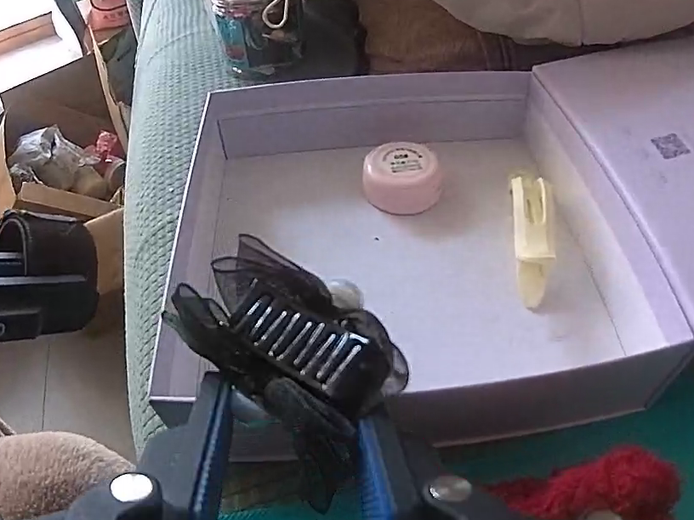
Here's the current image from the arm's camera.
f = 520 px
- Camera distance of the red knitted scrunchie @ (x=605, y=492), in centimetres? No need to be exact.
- ~13 centimetres.
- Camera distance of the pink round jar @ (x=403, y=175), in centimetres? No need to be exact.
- ~30 centimetres.
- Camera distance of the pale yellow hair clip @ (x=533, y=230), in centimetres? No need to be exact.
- ~25 centimetres.
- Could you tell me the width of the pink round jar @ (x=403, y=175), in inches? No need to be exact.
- ~2 inches.
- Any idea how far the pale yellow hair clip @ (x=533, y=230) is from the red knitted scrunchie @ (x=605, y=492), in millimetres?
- ~148 millimetres.
